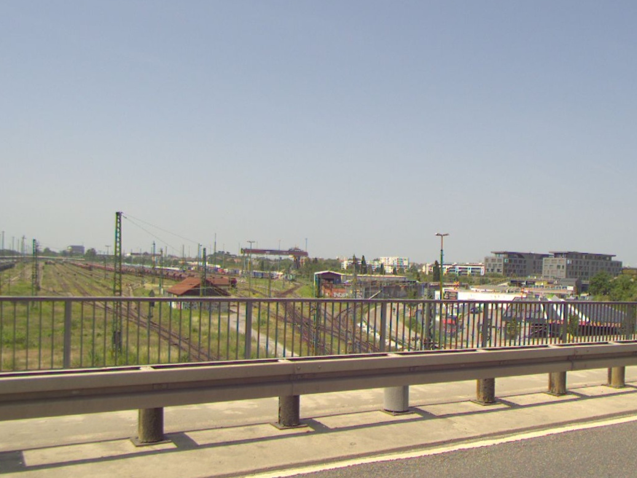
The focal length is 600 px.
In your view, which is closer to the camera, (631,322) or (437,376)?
(437,376)

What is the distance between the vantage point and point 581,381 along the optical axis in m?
8.29

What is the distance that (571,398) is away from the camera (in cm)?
732

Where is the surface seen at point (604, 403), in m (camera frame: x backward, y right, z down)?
(-7.19, 3.51, 1.94)

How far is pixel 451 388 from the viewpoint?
756cm

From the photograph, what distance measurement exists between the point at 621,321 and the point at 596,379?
5.66 m

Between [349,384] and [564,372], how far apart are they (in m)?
4.71

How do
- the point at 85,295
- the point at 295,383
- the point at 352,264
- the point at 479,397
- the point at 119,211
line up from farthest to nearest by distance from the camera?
1. the point at 352,264
2. the point at 119,211
3. the point at 85,295
4. the point at 479,397
5. the point at 295,383

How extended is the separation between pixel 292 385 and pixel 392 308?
4407 mm

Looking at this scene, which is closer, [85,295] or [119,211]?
[85,295]

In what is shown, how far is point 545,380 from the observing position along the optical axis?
7.79 meters

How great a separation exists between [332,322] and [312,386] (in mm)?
3524

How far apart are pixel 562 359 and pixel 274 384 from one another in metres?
4.03

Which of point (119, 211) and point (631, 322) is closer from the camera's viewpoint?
point (631, 322)

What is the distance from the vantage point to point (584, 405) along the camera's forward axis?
7.07 metres

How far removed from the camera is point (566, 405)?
6951 millimetres

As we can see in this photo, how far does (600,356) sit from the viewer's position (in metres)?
7.81

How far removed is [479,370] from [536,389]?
1520mm

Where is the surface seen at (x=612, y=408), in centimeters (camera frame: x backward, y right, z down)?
(-708, 357, 198)

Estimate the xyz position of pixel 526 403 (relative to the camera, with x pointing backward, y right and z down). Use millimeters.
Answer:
(-6990, 2480, 1883)

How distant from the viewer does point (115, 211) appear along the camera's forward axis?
59.5m

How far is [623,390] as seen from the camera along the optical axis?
800 cm

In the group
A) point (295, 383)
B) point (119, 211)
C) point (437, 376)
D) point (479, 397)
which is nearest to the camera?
point (295, 383)
